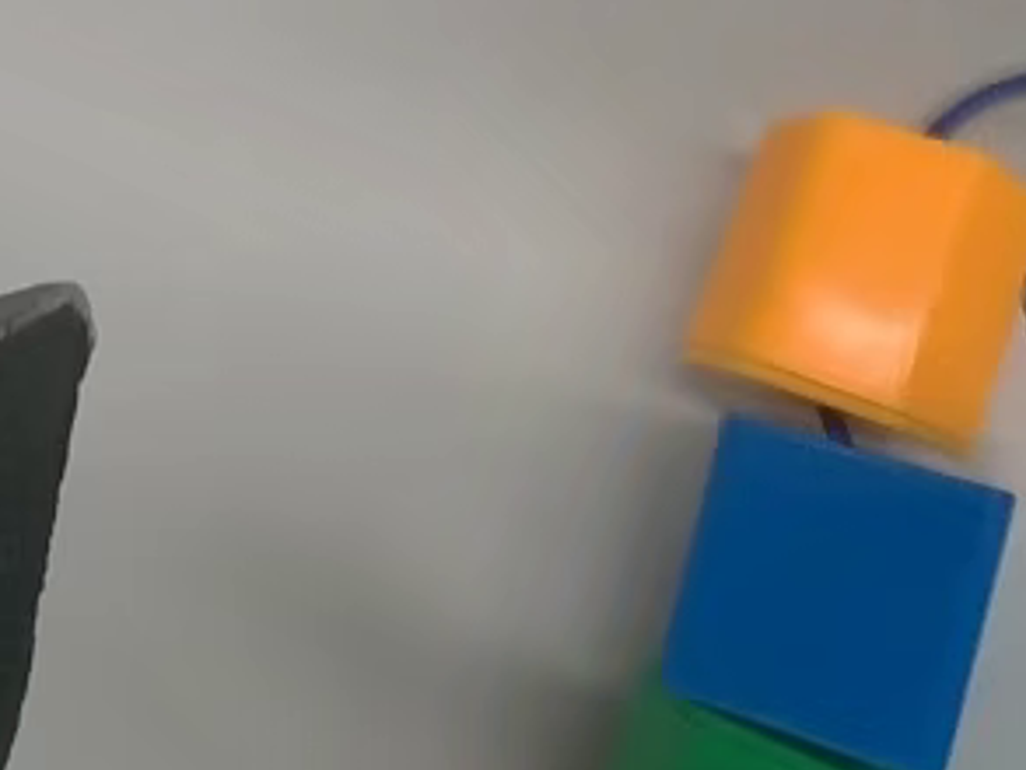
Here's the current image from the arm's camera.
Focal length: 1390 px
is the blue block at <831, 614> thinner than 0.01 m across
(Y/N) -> N
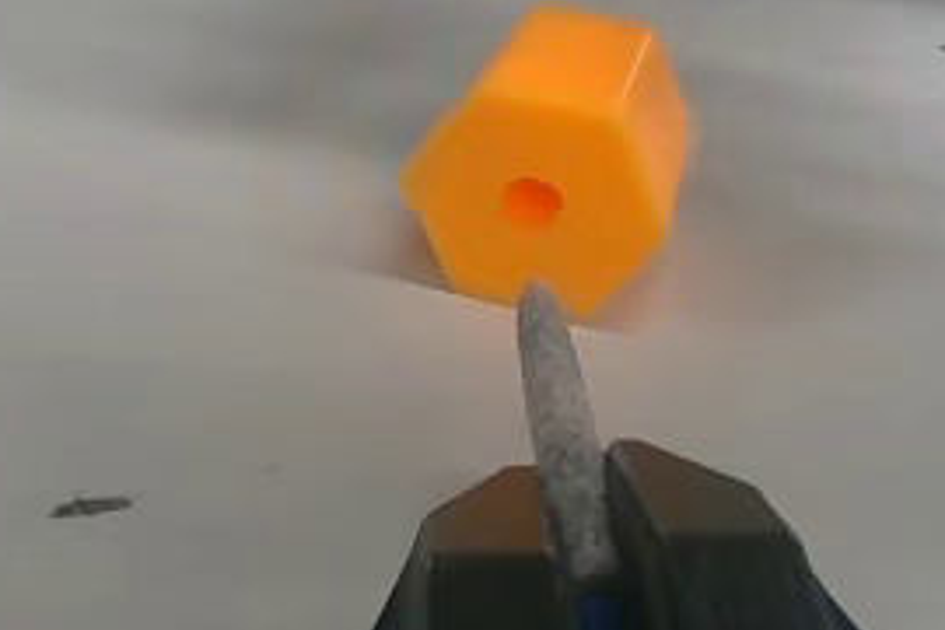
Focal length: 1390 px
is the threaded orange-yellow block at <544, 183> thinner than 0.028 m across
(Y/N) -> N
